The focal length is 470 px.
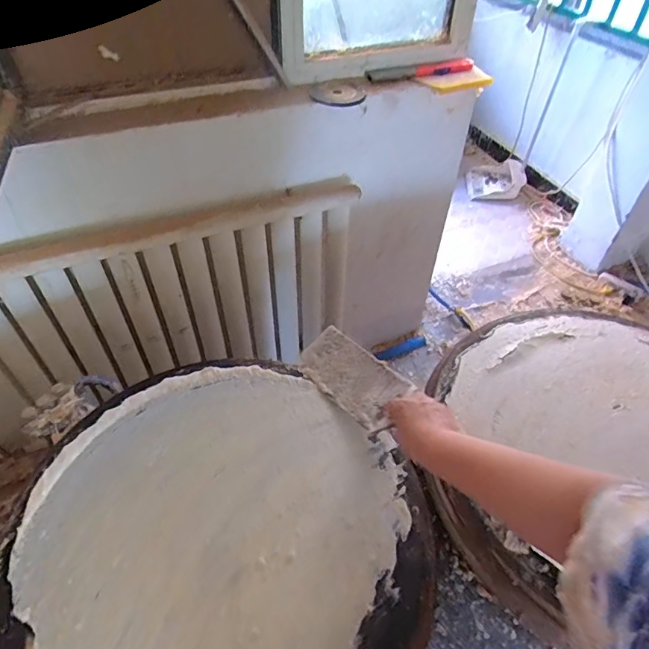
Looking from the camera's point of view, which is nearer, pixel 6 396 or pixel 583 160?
pixel 6 396

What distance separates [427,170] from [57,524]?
1139 millimetres

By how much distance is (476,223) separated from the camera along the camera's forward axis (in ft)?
6.941

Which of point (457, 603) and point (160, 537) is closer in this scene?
point (160, 537)

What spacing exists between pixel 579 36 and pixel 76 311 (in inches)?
75.87

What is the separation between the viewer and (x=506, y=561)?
24.01 inches

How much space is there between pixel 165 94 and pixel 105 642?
36.49 inches

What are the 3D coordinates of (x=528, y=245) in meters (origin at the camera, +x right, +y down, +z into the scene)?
(0.869, -0.335, 2.021)

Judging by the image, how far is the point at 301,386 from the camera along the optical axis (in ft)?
2.663

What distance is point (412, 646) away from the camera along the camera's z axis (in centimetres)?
56.7

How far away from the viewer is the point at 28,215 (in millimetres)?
946

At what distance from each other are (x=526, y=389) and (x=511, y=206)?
1.566 metres

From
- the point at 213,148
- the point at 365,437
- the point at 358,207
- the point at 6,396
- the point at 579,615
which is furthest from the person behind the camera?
the point at 358,207

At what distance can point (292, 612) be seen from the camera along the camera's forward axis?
1.902ft

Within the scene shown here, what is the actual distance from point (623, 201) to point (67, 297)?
171.4 cm

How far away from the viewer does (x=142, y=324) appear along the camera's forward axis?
1.155 metres

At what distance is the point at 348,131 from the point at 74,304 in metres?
0.729

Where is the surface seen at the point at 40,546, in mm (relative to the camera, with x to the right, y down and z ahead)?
(-376, 294, 629)

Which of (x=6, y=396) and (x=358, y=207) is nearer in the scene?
(x=6, y=396)

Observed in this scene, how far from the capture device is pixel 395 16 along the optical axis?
3.425ft

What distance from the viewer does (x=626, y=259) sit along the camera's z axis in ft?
5.537

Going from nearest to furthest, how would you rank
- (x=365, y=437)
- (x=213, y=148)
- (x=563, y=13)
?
(x=365, y=437) < (x=213, y=148) < (x=563, y=13)

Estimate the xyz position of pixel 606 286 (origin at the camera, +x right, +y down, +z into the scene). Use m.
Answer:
(1.048, -0.140, 1.767)
